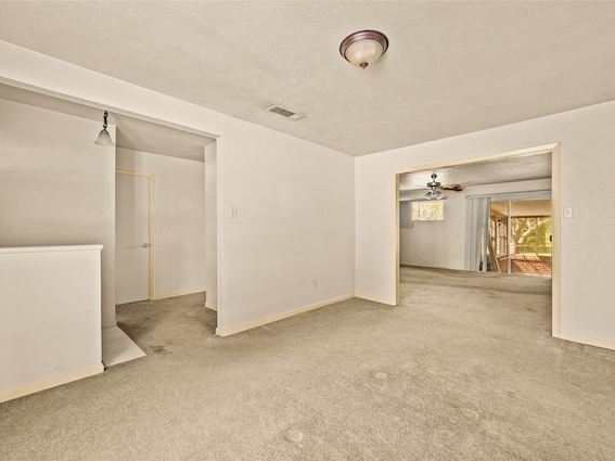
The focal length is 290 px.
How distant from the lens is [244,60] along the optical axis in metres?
2.25

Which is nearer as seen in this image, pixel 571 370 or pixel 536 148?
pixel 571 370

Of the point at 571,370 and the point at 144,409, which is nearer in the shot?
the point at 144,409

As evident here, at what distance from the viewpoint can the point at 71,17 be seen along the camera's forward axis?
71.8 inches

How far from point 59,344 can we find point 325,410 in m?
2.12

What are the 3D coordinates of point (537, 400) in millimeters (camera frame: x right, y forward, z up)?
(1638, 2042, -1212)

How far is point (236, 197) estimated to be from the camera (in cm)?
351

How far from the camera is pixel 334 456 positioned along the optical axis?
1.55 m

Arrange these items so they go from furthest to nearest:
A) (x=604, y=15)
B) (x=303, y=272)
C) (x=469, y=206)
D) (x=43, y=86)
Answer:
(x=469, y=206) → (x=303, y=272) → (x=43, y=86) → (x=604, y=15)

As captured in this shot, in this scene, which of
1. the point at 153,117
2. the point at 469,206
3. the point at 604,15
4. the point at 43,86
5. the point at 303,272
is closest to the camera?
the point at 604,15

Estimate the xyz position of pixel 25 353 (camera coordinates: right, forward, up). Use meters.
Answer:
(-2.07, 2.16, -0.90)

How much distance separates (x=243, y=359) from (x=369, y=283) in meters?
2.82

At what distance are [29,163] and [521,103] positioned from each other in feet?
16.9

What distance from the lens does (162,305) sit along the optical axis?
4622 mm

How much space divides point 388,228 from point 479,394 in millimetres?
2869

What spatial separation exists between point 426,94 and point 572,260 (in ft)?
7.91

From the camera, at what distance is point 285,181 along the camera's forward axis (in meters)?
4.06

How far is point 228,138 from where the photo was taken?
3.42 m

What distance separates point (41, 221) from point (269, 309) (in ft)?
8.83

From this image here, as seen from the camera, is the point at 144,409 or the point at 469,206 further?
the point at 469,206

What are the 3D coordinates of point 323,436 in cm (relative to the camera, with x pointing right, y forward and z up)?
(10, 170, -121)

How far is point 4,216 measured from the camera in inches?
116

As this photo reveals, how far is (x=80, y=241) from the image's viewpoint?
3370mm
